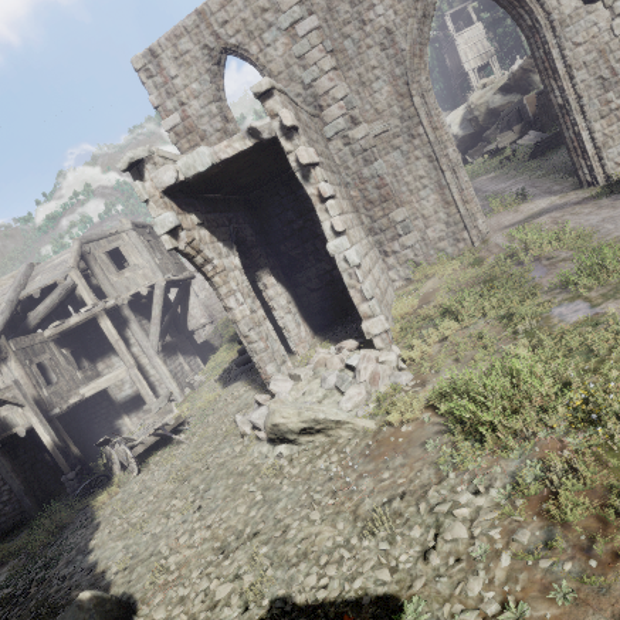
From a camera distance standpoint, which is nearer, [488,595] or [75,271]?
[488,595]

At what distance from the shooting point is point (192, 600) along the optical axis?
602 centimetres

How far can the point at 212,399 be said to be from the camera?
632 inches

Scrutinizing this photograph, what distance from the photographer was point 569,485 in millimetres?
4546

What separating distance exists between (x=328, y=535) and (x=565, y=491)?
2965 mm

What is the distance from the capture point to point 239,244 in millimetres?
13895

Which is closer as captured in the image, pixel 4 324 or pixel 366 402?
pixel 366 402

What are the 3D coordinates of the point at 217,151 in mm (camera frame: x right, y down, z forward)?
(-2106, -3583, 10799)

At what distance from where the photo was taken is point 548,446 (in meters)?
5.35

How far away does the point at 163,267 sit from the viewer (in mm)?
21602

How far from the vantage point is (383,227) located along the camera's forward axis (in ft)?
50.3

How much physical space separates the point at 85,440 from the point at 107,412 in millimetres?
1640

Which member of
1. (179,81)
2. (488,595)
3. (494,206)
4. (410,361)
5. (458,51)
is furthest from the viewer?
(458,51)

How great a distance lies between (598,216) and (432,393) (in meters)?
7.70

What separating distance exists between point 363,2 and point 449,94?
5338 cm

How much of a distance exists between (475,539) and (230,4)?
16.3m

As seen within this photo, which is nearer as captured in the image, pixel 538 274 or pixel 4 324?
pixel 538 274

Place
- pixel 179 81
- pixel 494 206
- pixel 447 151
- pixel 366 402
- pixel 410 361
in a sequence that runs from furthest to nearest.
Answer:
1. pixel 494 206
2. pixel 179 81
3. pixel 447 151
4. pixel 410 361
5. pixel 366 402

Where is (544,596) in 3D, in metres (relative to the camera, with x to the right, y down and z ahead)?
(2.03, 2.49, 3.70)

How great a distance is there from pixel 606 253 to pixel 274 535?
8.11m

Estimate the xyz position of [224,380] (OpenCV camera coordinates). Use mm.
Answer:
(-3437, 2922, 18192)

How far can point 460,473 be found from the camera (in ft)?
18.6

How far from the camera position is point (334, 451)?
7751 mm
